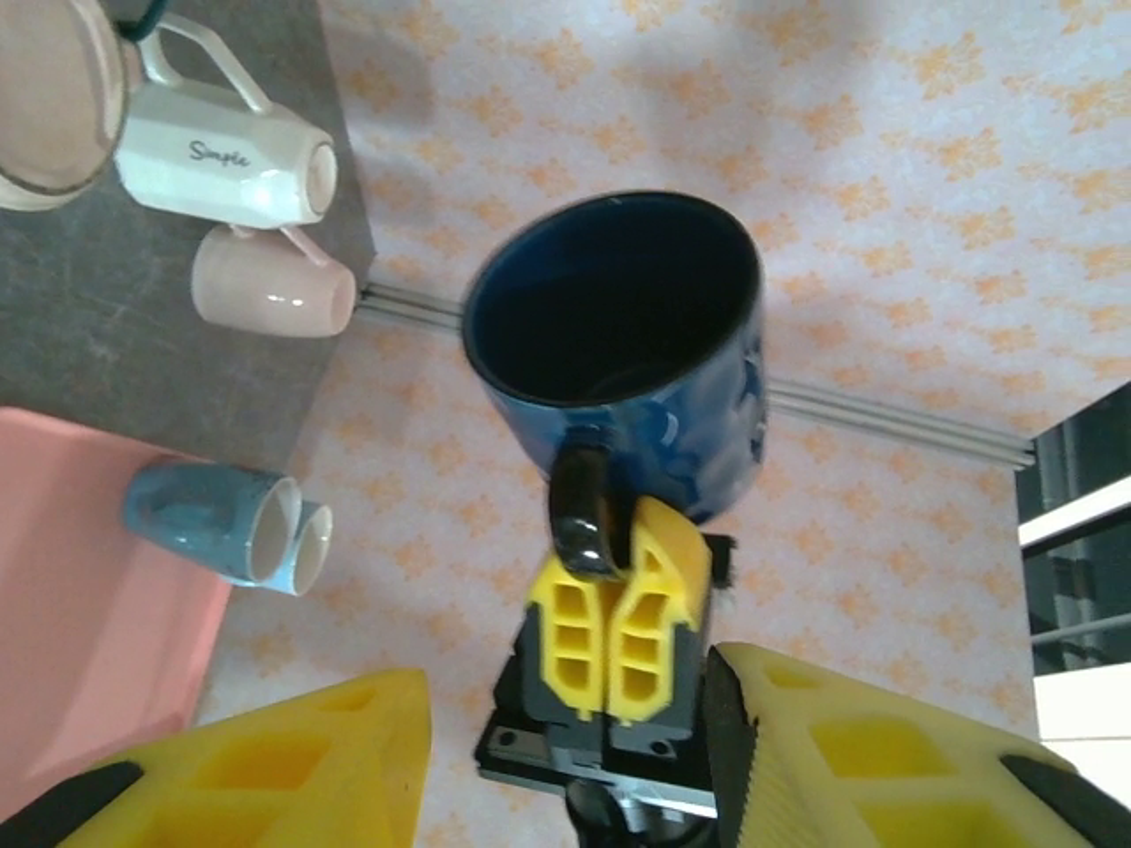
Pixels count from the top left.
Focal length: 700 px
Tell me the distance between the camera and the pink tray.
The pink tray sits about 515 mm away.
how wide would u say the dark blue mug is
I'd say 74 mm.
Give an estimate of the overall length of the dark blue mug.
It's 110 mm long.
In three-dimensional space, how far apart are the pink tray at 108,617 and the dark blue mug at 614,317?
That's roughly 482 mm.
distance camera the dark blue mug
Somewhere near 246 mm.
